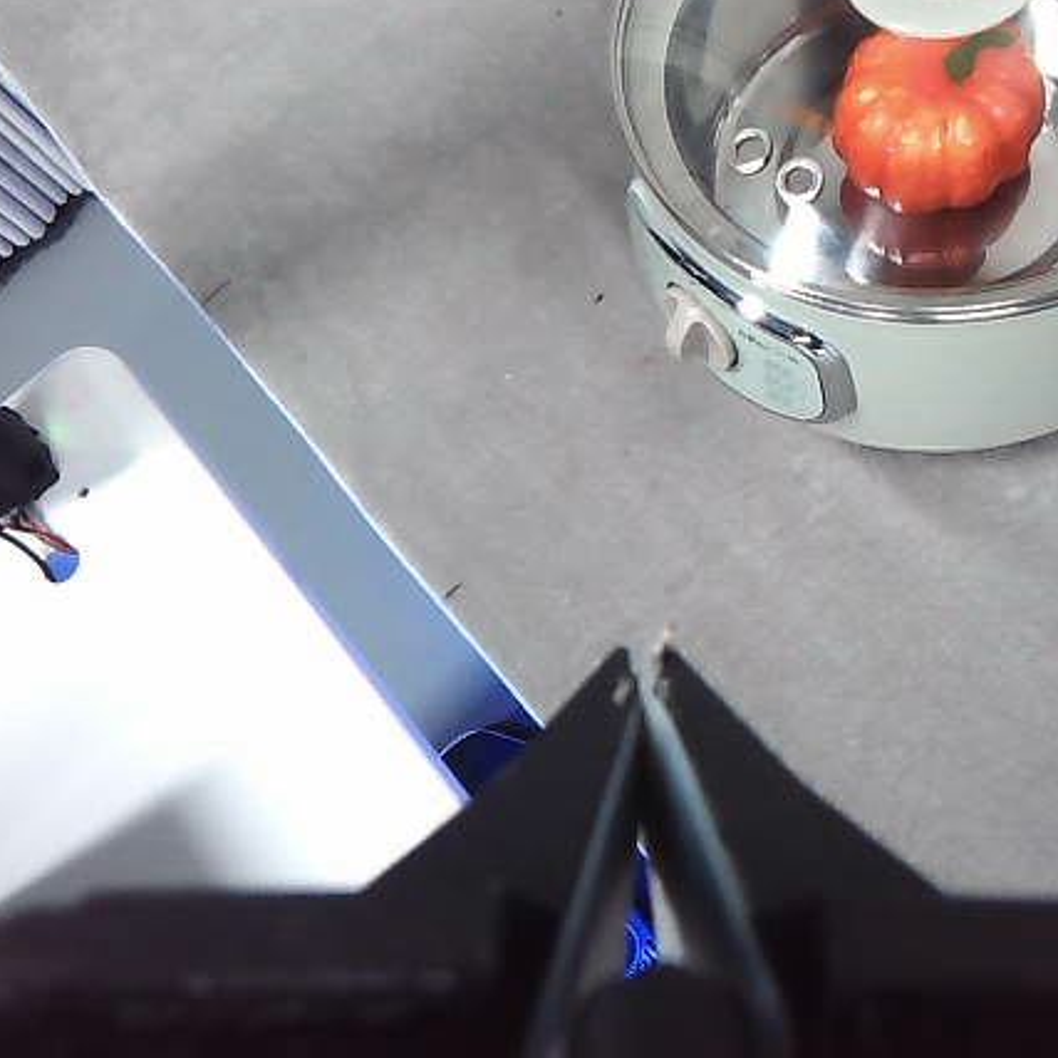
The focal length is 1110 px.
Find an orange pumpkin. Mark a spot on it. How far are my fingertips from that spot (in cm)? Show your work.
Where the fingertips would meet: at (643, 675), depth ≈ 13.4 cm
Orange pumpkin: at (935, 115), depth ≈ 42.3 cm
Ahead = object depth - fingertip depth = 42.3 - 13.4 = 28.9 cm
Right of the fingertips ≈ 11.0 cm
Down from the fingertips ≈ -15.6 cm
Straight-line distance = √(ahead² + right² + down²) = √(28.9² + 11.0² + (-15.6)²) = 34.6 cm
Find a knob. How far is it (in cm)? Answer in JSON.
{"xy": [687, 315], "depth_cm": 42.3}
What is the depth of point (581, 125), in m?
0.587
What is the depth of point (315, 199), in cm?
60.5
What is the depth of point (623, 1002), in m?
0.071
